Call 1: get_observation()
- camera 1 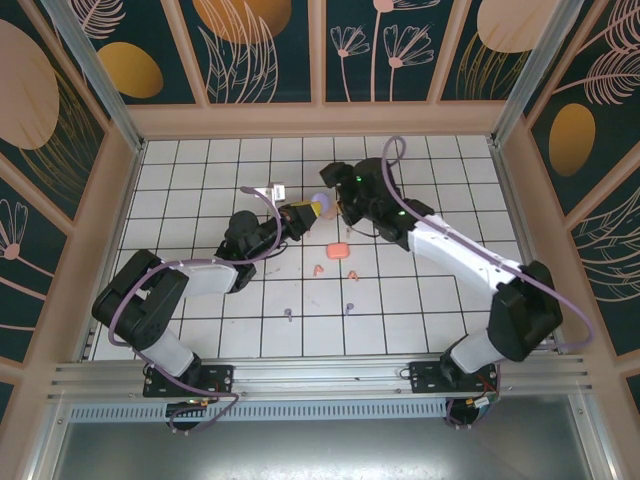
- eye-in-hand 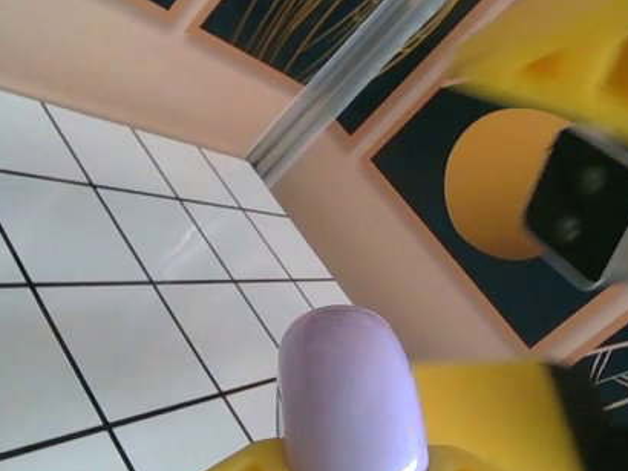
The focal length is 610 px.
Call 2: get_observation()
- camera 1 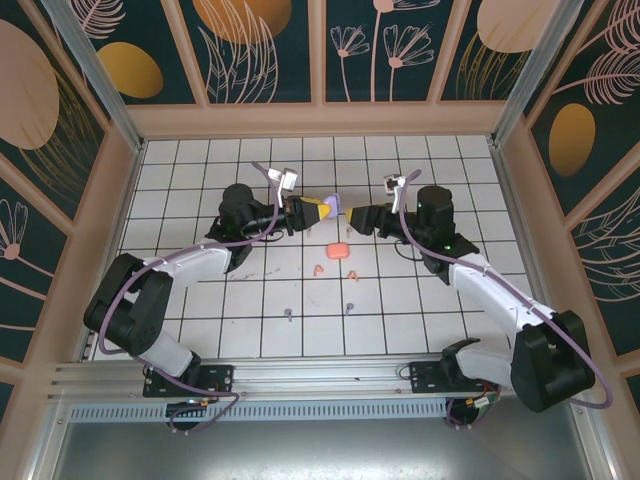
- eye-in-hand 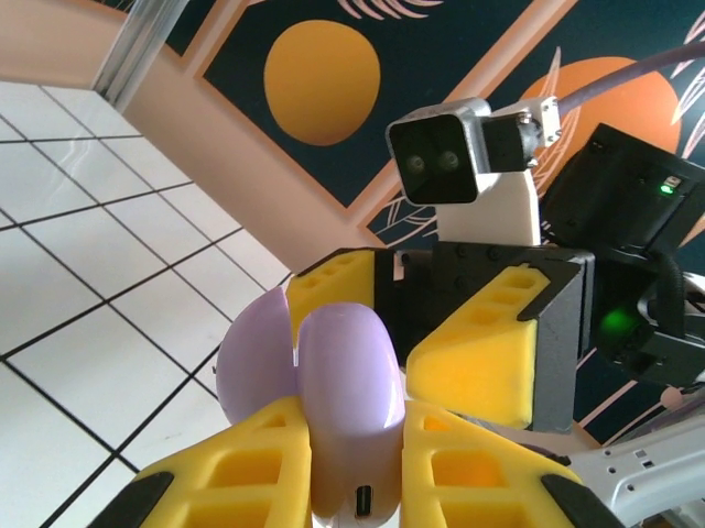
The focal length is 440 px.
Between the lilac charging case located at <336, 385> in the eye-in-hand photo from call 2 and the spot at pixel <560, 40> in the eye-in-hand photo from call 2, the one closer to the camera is the lilac charging case located at <336, 385> in the eye-in-hand photo from call 2.
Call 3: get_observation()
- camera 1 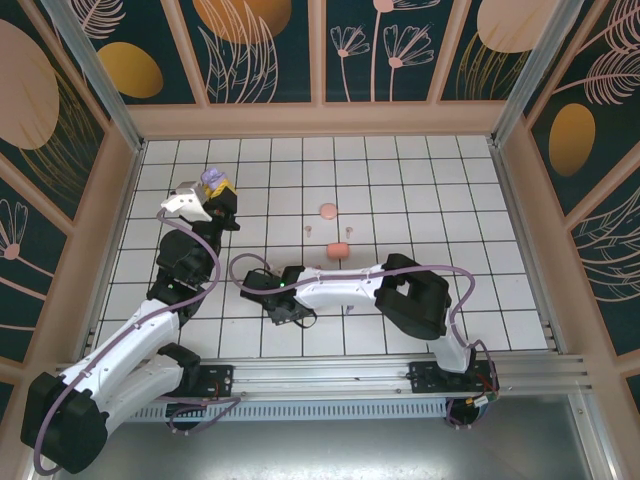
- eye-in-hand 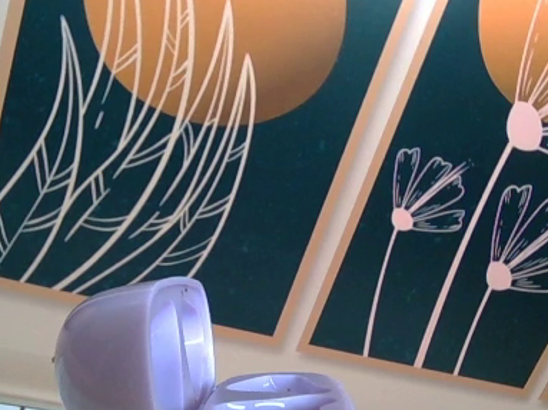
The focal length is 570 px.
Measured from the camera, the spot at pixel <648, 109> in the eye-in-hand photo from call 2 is 58 cm away.
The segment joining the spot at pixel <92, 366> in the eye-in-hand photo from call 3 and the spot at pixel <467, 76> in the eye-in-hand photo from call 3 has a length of 57 cm.
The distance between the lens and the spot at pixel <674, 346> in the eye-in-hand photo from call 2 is 24 cm.
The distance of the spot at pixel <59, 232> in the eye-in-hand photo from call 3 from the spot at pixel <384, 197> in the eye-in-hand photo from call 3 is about 32 cm.
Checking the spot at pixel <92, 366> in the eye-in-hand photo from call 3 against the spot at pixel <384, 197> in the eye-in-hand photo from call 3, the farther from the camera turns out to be the spot at pixel <384, 197> in the eye-in-hand photo from call 3.
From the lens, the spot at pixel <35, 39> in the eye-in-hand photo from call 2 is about 54 cm away.
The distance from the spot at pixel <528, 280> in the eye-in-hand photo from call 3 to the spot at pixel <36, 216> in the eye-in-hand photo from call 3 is 54 cm.
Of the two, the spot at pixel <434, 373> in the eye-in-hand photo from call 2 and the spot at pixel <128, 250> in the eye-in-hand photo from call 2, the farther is the spot at pixel <128, 250> in the eye-in-hand photo from call 2.
